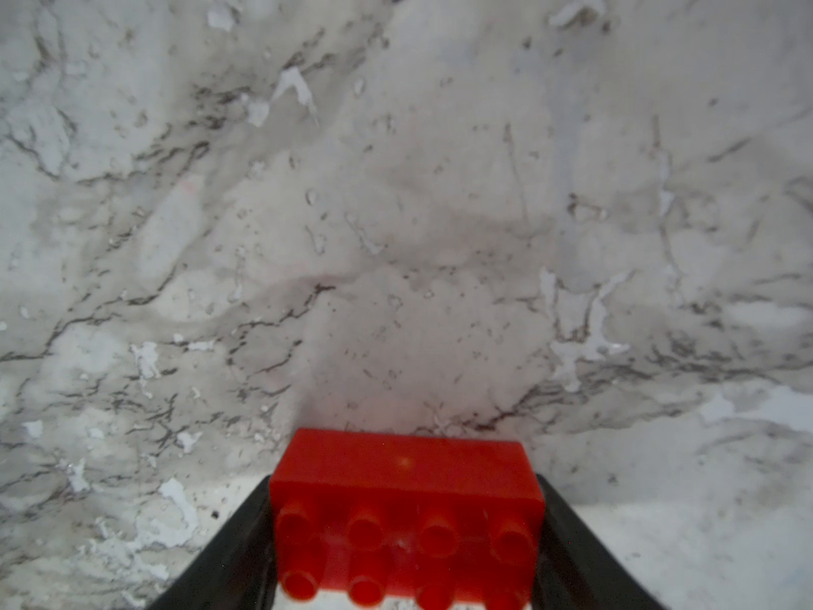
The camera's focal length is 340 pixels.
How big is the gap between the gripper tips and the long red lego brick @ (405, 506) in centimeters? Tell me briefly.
Approximately 1.8 centimeters.
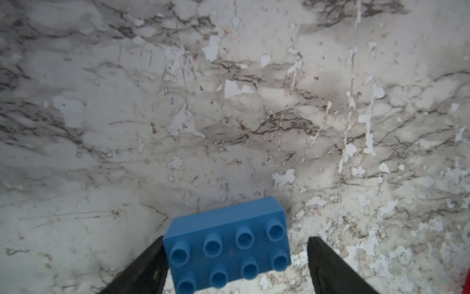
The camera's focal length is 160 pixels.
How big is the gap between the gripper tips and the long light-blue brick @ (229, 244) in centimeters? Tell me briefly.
Approximately 1.6 centimeters.
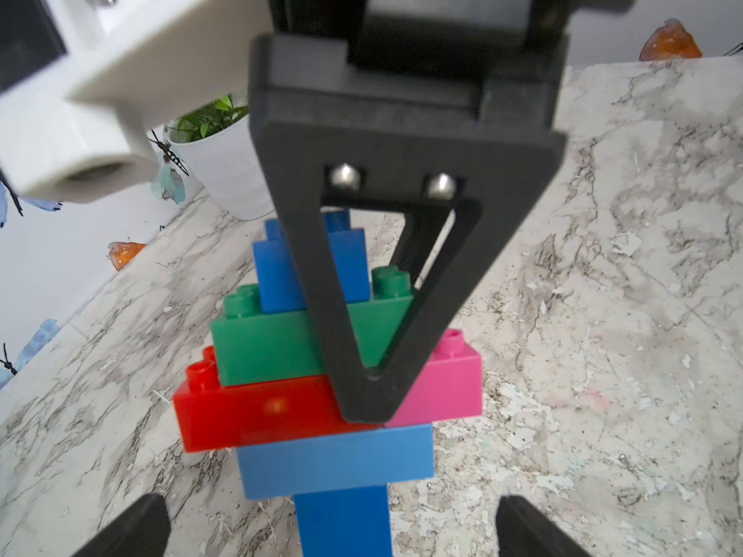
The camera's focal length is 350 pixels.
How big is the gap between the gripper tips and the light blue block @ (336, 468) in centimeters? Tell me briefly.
Approximately 1.4 centimeters.
